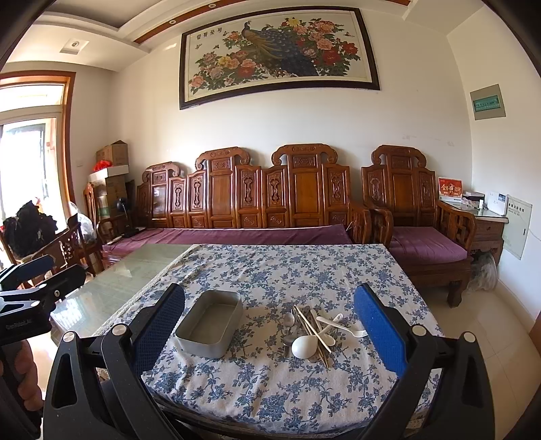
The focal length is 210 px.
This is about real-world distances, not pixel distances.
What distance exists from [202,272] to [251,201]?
984mm

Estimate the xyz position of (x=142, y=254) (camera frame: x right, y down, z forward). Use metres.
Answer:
(-0.709, 0.142, 1.006)

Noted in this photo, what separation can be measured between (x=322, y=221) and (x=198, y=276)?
42.95 inches

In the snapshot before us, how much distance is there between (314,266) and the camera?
0.798 m

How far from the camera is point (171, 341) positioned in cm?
44.3

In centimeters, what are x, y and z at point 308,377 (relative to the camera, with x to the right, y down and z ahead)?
(8.1, 30.6, 34.3)

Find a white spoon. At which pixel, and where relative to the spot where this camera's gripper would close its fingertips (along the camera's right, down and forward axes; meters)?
[304, 346], offset (0.077, 0.222, 0.272)

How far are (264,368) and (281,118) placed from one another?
66.29 inches

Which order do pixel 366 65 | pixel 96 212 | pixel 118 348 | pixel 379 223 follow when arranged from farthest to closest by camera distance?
pixel 96 212 > pixel 366 65 > pixel 379 223 > pixel 118 348

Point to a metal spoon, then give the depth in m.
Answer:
(288, 320), 0.522 m

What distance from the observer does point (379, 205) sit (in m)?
1.469

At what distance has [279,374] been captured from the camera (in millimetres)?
358

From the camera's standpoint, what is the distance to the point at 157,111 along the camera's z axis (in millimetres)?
1707

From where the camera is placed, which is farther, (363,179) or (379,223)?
(363,179)

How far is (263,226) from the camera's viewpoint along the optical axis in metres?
1.687

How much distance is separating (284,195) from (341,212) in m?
0.471

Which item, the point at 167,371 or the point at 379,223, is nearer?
the point at 167,371

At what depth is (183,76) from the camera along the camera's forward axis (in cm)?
153.0

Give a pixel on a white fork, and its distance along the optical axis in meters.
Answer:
(332, 323), 0.479 meters

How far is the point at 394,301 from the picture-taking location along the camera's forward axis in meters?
0.526
